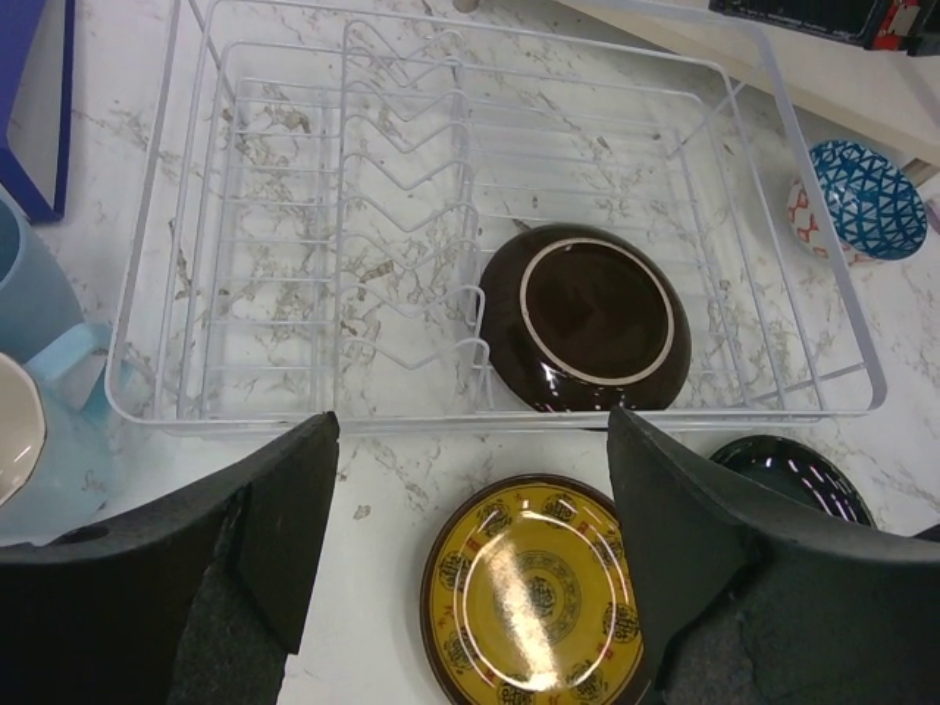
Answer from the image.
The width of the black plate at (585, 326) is 14.3 cm.
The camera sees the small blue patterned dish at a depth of 50.5 cm.
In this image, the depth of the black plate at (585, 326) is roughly 38.1 cm.
